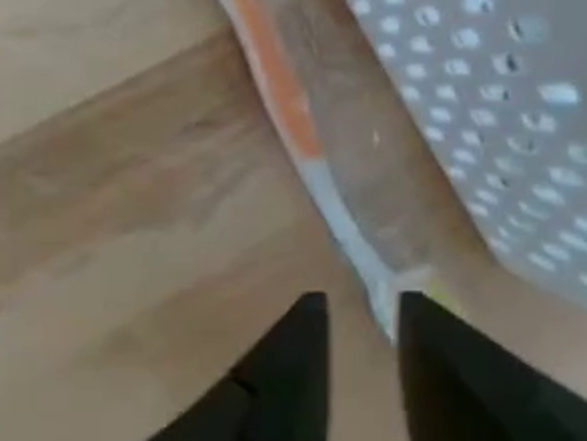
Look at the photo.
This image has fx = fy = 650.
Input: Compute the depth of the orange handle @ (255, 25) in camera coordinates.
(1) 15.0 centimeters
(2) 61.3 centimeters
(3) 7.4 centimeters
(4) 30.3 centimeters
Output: 1
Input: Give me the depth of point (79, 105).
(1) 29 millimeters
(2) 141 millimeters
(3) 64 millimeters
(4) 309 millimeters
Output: 2
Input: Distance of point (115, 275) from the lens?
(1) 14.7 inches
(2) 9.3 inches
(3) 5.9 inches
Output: 3
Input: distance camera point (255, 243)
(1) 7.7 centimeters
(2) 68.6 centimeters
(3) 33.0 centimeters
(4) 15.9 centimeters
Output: 4
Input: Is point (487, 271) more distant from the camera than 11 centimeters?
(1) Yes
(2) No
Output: 1
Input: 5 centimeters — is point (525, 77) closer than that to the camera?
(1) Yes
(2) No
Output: 2
